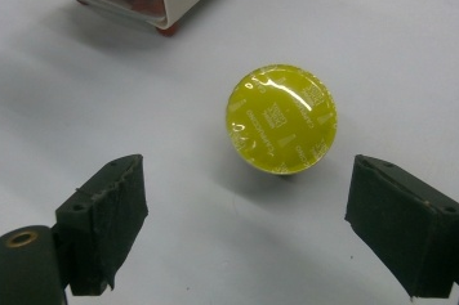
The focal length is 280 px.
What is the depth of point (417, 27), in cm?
22.1
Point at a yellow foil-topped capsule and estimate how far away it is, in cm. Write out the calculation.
Position in the image: (280, 108)
Opposite edges: (281, 64), (281, 174)
Apparent span = 174 - 64 = 110 px
Real span ≈ 5.3 cm
Depth = focal length · real span / apparent span = 280 · 5.3 / 110 = 13.5 cm
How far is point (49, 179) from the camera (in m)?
0.16
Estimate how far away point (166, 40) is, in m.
0.22
